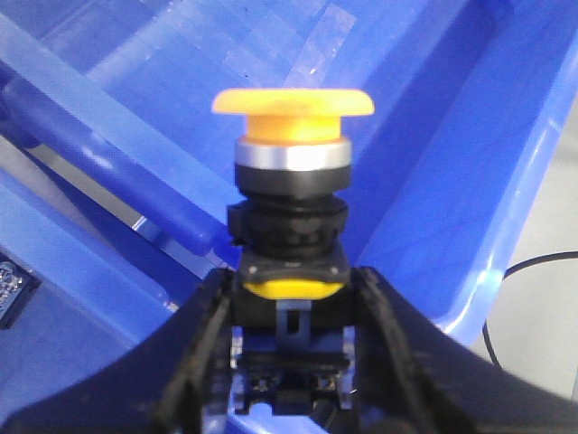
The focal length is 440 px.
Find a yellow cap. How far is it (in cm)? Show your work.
Location: (284, 117)
Edges: (293, 89), (293, 144)
Span in pixels = 144 - 89 = 55 px
Actual span ≈ 1.1 cm
Depth = focal length × actual span / span in pixels = 440 × 1.1 / 55 = 8.8 cm
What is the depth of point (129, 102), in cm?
34.5
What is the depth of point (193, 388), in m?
0.072
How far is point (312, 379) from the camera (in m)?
0.105
